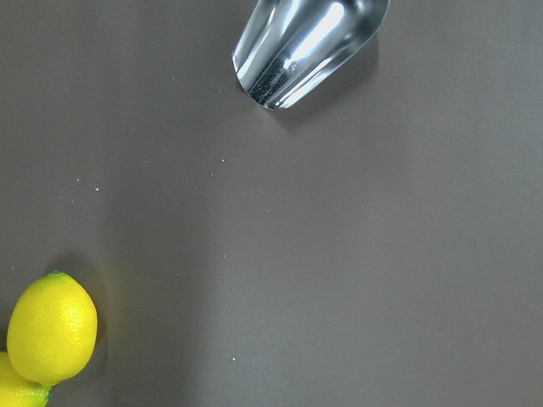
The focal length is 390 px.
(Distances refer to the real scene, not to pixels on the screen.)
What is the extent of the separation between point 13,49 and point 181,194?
0.206m

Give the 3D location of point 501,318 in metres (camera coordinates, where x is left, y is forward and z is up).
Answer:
(-0.206, 0.352, -0.105)

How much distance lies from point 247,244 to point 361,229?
4.09 inches

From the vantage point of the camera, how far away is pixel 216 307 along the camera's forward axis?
0.358 meters

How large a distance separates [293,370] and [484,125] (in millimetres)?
280

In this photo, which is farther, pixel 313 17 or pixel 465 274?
pixel 465 274

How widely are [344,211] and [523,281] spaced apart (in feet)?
0.567

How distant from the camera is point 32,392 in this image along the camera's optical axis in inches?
12.83

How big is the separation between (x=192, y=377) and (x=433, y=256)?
0.807 ft

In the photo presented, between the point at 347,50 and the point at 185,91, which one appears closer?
the point at 347,50

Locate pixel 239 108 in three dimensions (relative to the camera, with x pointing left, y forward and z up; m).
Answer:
(0.030, 0.356, 0.085)

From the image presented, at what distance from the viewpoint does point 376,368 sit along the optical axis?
0.355m

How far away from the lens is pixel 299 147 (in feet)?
1.164

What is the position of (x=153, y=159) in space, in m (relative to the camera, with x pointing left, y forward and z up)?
(0.108, 0.358, 0.039)

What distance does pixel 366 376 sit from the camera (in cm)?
35.5

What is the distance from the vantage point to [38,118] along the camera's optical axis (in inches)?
14.20

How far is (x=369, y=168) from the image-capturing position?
0.353 m

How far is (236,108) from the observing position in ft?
1.168

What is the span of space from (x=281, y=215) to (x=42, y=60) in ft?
0.859

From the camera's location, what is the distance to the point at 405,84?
352 millimetres

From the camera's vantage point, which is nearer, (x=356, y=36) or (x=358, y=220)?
(x=356, y=36)
